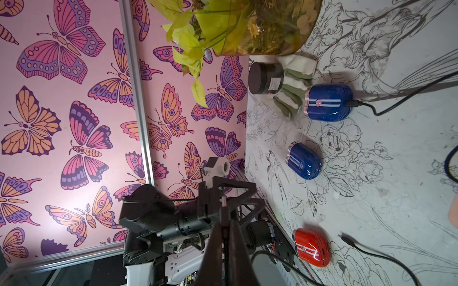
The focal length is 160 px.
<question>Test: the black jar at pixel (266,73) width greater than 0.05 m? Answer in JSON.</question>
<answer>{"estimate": true}</answer>
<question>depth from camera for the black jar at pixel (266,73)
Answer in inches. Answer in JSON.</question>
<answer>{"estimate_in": 14.2}</answer>
